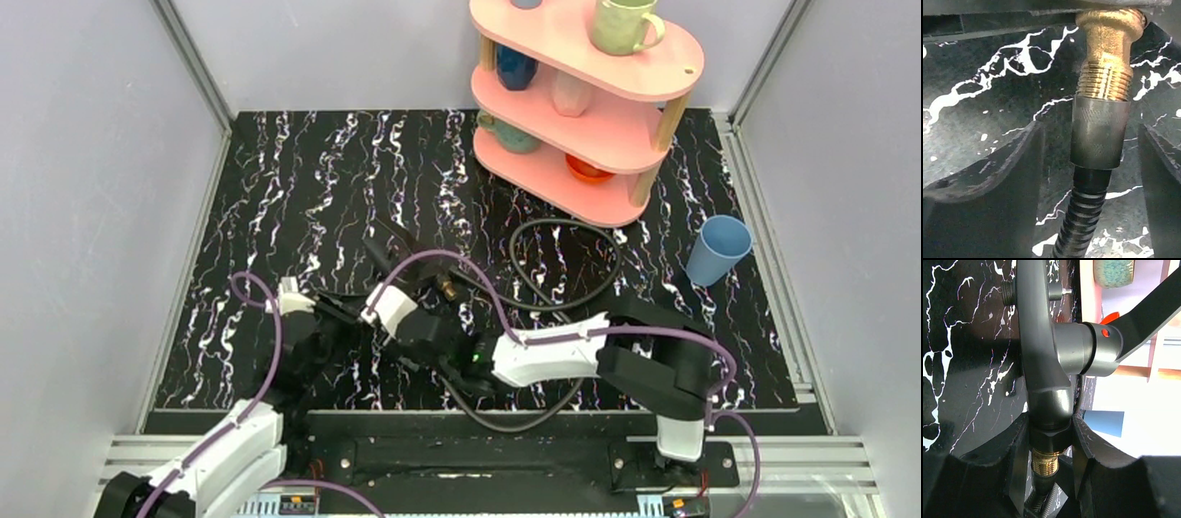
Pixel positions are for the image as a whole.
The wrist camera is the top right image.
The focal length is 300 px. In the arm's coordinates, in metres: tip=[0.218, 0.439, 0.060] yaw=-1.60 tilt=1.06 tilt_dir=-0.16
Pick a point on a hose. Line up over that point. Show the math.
Hose: at (1076, 233)
Where the gripper would land: (1090, 131)
Gap right in the picture: about -0.011 m
Gap up in the picture: about -0.040 m
Picture right, in the arm's axes = (cos(yaw), sin(yaw)) = (cos(-1.60), sin(-1.60)) = (-0.029, -1.000)
Picture up, in the arm's axes = (-sin(yaw), cos(yaw)) = (1.000, -0.029)
Move = gap right * picture right + gap up * picture up = -0.011 * (-0.029, -1.000) + (-0.040) * (1.000, -0.029) = (-0.040, 0.012) m
Goal = tip + move = (0.218, 0.439) + (-0.040, 0.012) = (0.178, 0.451) m
Length of the move = sqrt((-0.040)^2 + 0.012^2) = 0.042 m
Lined up before the move (within 0.02 m)? 0.042 >= 0.02, so no
